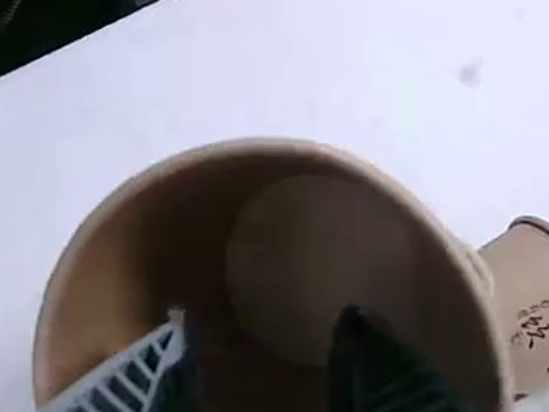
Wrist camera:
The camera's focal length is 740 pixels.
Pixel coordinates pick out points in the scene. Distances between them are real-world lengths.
The distance separating the spot at (x=336, y=72) and the spot at (x=502, y=175) is roughly 96 millimeters.
The distance separating the spot at (x=546, y=25) and the spot at (x=434, y=137) is roughly 94 millimeters.
The distance separating the spot at (x=31, y=150) and the spot at (x=168, y=109) is roughly 71 millimeters.
The range from the camera to the spot at (x=368, y=144) is 366 millimeters.
The spot at (x=168, y=109) sits 372 millimeters from the camera.
The camera's distance to the spot at (x=336, y=72) comes out to 382 millimeters.
